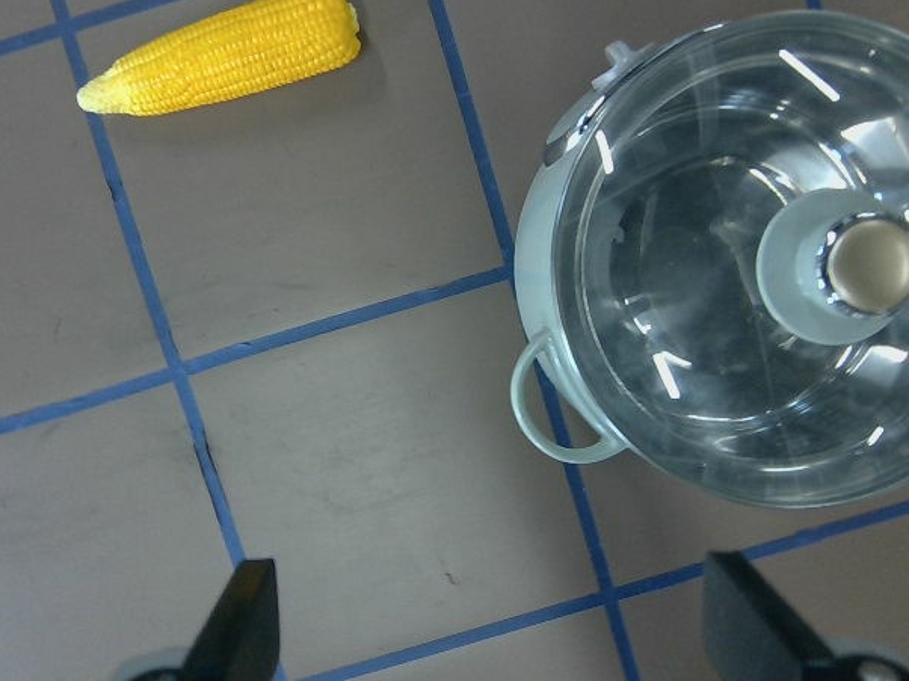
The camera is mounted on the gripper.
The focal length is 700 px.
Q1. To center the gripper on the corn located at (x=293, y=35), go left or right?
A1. left

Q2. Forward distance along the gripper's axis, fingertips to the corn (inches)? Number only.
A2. 11.1

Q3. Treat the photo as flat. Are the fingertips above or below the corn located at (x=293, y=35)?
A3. below

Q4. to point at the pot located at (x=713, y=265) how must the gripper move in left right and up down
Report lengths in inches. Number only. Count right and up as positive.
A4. [6.3, 2.5]

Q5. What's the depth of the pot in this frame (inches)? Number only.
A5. 16.8

